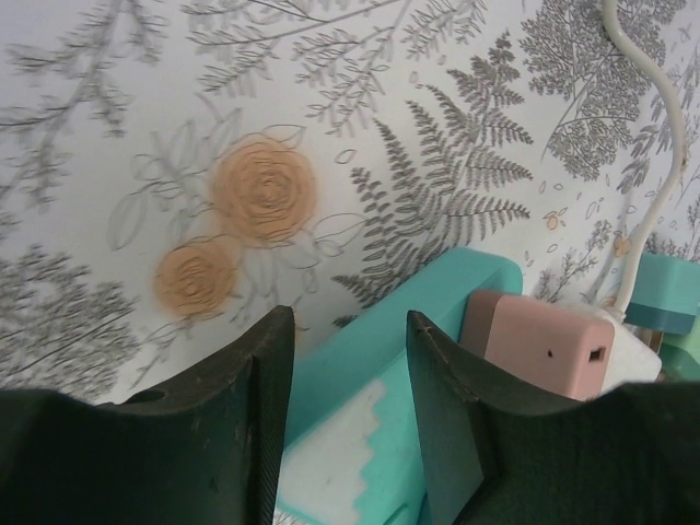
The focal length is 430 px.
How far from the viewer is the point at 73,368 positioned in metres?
0.144

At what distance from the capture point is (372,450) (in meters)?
0.145

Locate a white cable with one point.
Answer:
(678, 140)

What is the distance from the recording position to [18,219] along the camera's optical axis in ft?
0.427

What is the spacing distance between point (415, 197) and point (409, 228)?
0.55 inches

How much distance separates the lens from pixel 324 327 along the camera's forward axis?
0.183 meters

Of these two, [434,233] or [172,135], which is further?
[434,233]

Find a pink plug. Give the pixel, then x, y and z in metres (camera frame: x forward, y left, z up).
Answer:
[536, 340], at (0.141, -0.063, -0.026)

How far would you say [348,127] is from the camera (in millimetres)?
172

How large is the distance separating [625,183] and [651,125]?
0.040m

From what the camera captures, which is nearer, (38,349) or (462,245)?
(38,349)

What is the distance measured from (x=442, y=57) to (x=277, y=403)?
15.8 centimetres

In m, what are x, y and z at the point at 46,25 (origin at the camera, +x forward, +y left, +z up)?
(0.125, 0.088, 0.070)

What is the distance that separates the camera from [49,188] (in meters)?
0.132

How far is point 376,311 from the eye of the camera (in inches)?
6.68

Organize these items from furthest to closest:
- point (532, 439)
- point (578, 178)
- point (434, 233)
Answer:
point (578, 178) → point (434, 233) → point (532, 439)

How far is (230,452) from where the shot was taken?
0.250 feet

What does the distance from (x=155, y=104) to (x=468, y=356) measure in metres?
0.125

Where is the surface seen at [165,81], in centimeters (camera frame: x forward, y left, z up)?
(14.1, 6.0, 6.0)
